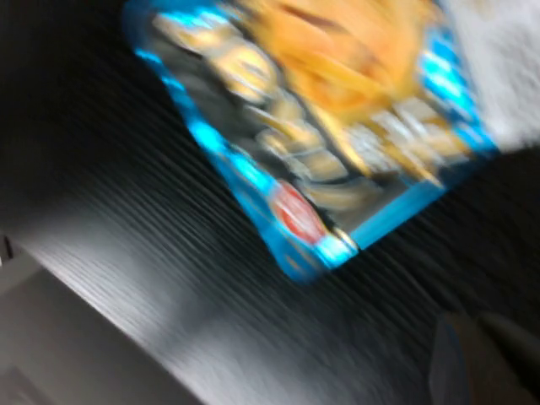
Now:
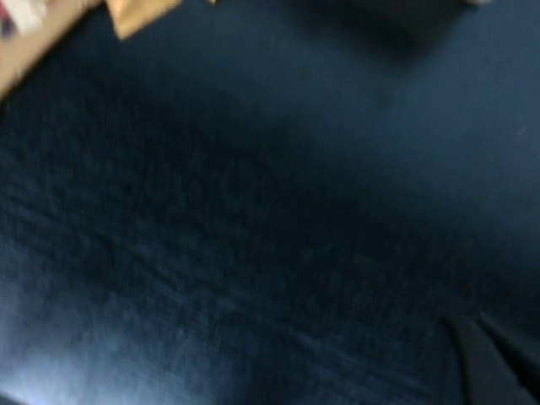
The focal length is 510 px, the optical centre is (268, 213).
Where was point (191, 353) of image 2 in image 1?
out of view
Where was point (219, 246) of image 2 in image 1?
[535, 269]
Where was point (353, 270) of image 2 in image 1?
out of view
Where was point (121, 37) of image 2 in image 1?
out of view
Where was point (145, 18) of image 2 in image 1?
out of view
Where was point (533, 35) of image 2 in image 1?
out of view
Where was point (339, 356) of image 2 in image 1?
out of view
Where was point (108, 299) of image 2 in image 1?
[361, 309]
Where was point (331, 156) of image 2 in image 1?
out of view
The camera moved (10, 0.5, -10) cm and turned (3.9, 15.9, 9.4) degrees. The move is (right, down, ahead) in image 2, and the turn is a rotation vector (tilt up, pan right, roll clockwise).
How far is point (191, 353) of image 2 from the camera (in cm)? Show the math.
Same point in image 1: out of view, so can't triangulate
Depth by eye: about 37.9 cm
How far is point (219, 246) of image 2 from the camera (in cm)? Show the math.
Same point in image 1: (535, 269)
Lens distortion: small
Corrected for the turn = (535, 269) rotated by (-3.9, -15.9, -9.4) degrees = (383, 268)
Shift in x = 383 - 219 = 164 px
Pixels from centre = 383 - 268 = 115 px
Depth = (focal length * move right - pixels from centre * move ahead) / shift = (510 * 10 - 115 * (-10)) / 164 = (5100 - (-1150)) / 164 = 6250 / 164 = 38.1 cm
